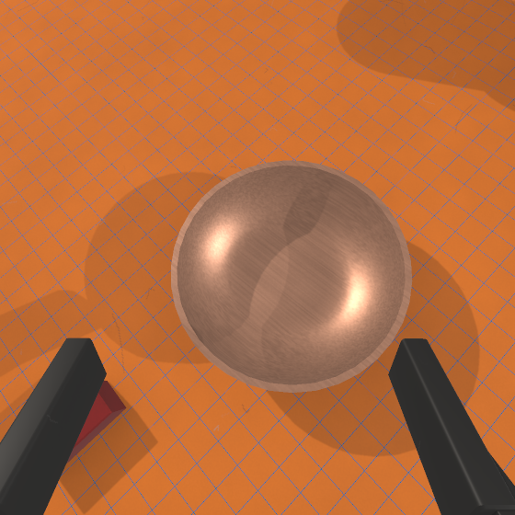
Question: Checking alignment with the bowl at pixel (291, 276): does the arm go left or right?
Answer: Right.

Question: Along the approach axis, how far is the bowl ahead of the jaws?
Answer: 7.5 cm or so.

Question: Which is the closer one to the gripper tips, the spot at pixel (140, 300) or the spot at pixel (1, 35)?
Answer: Closer one's the spot at pixel (140, 300).

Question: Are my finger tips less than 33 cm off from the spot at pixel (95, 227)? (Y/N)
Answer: Y

